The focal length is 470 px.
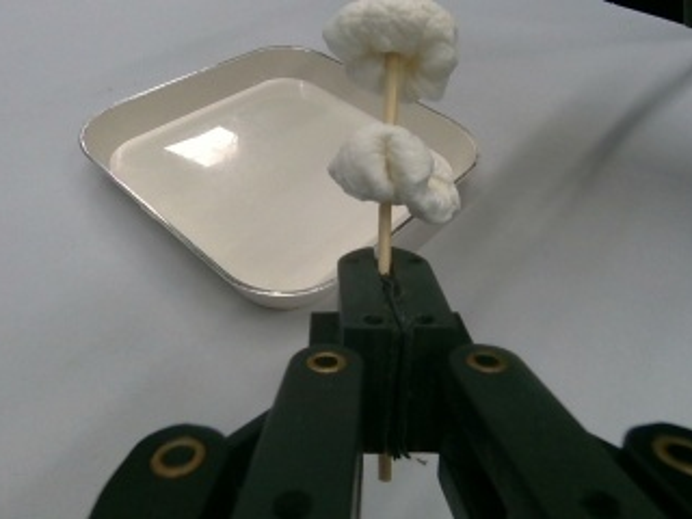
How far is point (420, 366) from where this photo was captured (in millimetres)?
79

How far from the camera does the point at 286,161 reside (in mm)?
238

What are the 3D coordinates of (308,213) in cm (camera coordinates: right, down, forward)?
(-1.8, -2.1, 21.5)

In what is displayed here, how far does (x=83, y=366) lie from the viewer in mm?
157

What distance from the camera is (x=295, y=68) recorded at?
28.8 centimetres

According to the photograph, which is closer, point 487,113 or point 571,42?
point 487,113

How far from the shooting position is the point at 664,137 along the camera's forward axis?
0.970 feet

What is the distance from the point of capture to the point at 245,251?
19.6 cm

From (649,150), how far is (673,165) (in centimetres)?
1.6

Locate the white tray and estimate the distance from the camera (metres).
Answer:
(195, 189), 0.217 metres

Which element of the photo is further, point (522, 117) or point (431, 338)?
point (522, 117)

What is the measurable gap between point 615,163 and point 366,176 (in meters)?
0.23

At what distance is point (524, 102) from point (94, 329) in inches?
11.02

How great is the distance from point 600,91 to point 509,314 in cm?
22.1

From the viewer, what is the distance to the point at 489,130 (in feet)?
0.92

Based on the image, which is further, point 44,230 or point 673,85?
point 673,85

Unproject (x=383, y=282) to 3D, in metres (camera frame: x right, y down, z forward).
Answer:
(0.008, 0.005, 0.098)

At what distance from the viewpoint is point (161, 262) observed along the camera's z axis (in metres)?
0.19

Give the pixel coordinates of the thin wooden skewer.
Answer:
[388, 232]
